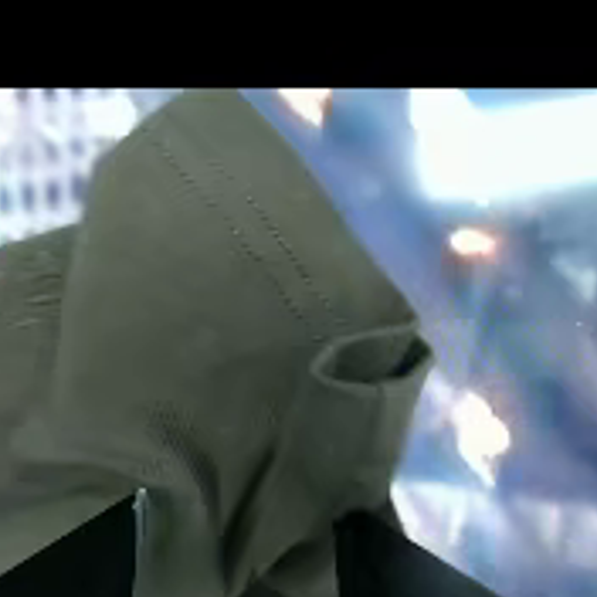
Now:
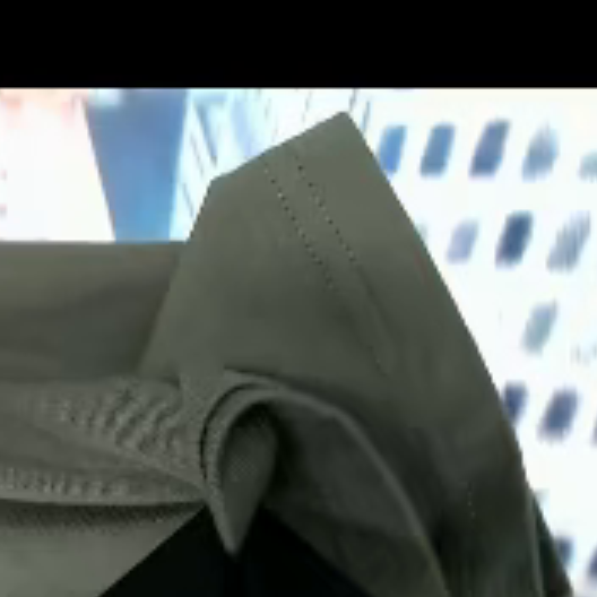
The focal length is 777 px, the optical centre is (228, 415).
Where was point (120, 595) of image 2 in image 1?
on the gripper
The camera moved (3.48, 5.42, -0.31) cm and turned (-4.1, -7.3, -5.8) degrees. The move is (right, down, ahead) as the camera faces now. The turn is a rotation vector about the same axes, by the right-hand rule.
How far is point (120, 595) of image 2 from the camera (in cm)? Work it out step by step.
Same point in image 1: it moves with the camera, so can't triangulate
Depth ≈ 13.9 cm
